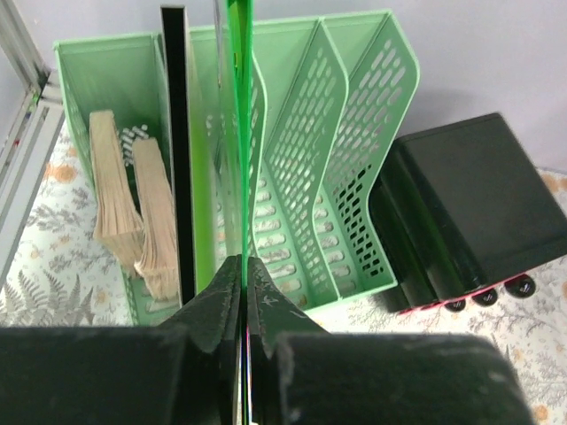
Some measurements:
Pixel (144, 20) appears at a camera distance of 501 millimeters.
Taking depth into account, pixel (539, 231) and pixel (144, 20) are 556 millimeters apart.
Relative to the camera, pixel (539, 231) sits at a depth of 457 millimeters.
